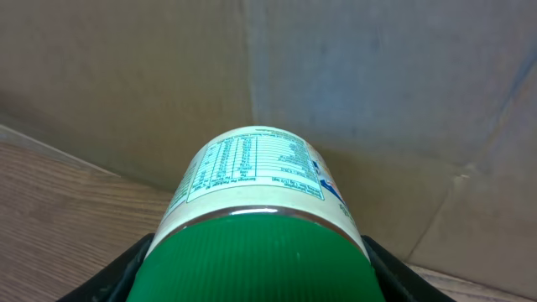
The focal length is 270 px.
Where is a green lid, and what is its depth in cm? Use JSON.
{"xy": [248, 257], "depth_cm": 5.5}
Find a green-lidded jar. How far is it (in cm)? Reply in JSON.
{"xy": [258, 242], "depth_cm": 5.8}
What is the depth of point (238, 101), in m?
0.209
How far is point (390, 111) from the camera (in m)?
0.167
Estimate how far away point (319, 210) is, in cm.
7.0
